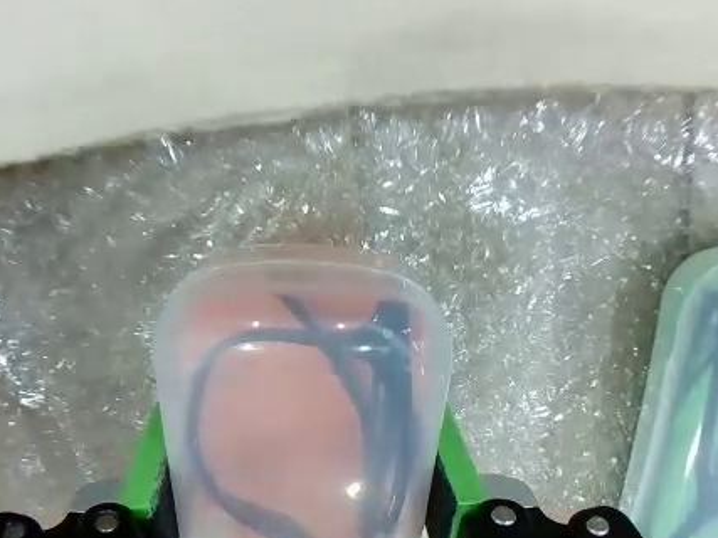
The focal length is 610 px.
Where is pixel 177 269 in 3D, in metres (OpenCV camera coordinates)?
(-0.052, 0.000, 0.169)

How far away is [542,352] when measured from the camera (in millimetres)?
181

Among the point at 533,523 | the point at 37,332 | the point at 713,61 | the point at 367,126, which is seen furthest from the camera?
the point at 37,332

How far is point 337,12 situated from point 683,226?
0.457 feet

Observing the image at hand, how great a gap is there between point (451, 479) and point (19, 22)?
108 millimetres

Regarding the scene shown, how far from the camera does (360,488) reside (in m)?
0.122

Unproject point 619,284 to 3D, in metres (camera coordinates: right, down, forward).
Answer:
(0.079, 0.005, 0.173)

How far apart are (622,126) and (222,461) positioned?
0.131m

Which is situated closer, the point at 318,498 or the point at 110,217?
the point at 318,498

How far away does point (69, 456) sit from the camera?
19.1cm

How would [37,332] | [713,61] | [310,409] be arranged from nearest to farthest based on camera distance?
1. [713,61]
2. [310,409]
3. [37,332]

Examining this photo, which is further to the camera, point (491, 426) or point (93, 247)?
point (491, 426)

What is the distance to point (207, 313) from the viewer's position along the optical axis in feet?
0.386

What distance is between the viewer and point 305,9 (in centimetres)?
6.9

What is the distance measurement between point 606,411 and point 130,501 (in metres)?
0.152

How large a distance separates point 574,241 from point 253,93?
0.124 metres

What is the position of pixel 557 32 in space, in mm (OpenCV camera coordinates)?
(25, -29, 69)

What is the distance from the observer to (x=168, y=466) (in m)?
0.120

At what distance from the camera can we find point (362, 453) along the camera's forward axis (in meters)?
0.121

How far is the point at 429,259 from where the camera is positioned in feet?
0.561

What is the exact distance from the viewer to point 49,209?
159 mm

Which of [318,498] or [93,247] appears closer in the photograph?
[318,498]

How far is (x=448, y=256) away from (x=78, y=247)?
4.22 inches
